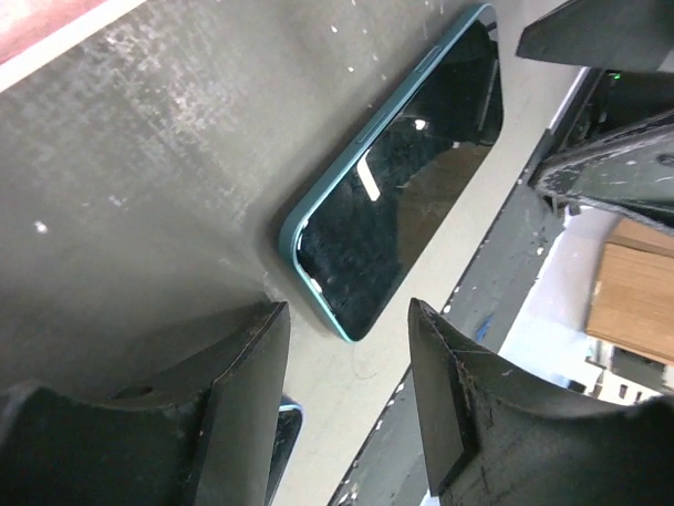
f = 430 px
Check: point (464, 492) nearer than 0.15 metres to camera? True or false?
true
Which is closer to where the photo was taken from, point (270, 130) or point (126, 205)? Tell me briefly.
The closer one is point (126, 205).
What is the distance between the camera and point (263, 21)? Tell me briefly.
Estimated at 0.115 metres.
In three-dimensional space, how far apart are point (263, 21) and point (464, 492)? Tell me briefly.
approx 0.119 metres
